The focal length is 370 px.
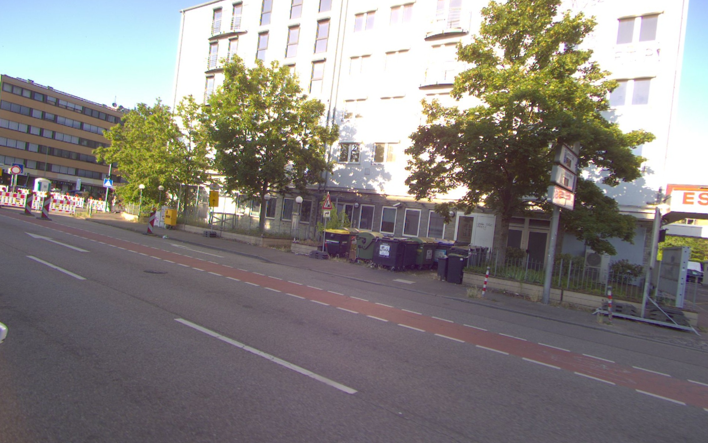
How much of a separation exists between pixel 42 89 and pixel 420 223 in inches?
2981

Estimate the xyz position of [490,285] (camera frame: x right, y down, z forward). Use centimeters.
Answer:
(489, 219, 1320)

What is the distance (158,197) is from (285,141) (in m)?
15.7

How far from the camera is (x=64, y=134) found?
6859 cm

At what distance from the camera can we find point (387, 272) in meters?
15.5

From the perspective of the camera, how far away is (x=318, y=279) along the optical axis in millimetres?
11667

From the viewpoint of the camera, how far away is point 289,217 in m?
26.8

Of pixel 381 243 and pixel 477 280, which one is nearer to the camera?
pixel 477 280

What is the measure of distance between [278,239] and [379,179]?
7.16 metres

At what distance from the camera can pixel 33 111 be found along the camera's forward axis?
64623mm

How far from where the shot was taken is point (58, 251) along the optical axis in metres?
9.93

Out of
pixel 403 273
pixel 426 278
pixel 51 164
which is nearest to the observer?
pixel 426 278

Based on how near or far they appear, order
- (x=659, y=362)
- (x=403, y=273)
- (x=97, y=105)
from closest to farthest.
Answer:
(x=659, y=362) < (x=403, y=273) < (x=97, y=105)

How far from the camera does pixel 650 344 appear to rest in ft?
26.6

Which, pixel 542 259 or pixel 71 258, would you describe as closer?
pixel 71 258

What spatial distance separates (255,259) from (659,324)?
13.5 m

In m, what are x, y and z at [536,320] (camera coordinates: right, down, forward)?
(4.61, 2.40, 9.26)

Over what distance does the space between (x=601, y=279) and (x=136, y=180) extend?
29943 millimetres

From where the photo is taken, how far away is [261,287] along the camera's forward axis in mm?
8616

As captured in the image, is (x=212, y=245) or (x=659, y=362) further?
(x=212, y=245)

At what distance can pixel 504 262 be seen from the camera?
14186mm

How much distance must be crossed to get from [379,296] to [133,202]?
27.6m

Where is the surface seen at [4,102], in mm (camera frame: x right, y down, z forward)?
(-56824, -18518, 61369)
